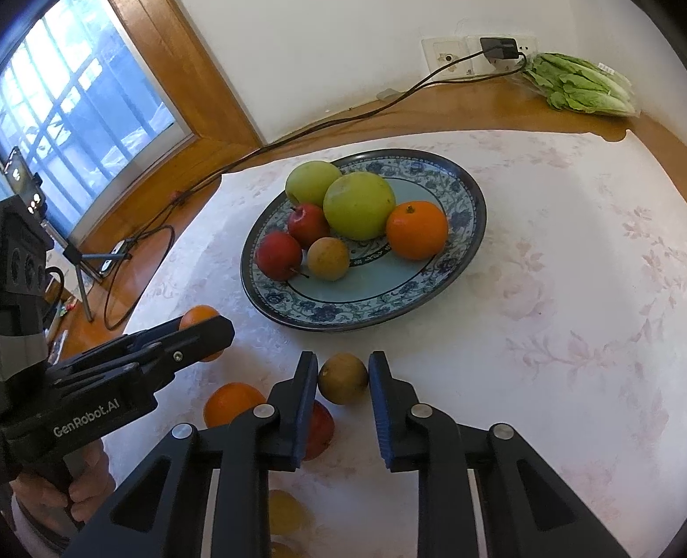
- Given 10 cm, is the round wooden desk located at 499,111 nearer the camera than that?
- No.
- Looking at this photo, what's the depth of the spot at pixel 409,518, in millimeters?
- Around 82 mm.
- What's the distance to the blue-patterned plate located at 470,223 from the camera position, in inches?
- Around 5.9 in.
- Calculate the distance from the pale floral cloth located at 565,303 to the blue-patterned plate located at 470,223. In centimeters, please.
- Around 7.4 cm.
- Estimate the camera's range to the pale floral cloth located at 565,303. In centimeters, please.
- Around 11.2 cm.
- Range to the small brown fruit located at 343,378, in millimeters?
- Around 114 mm.
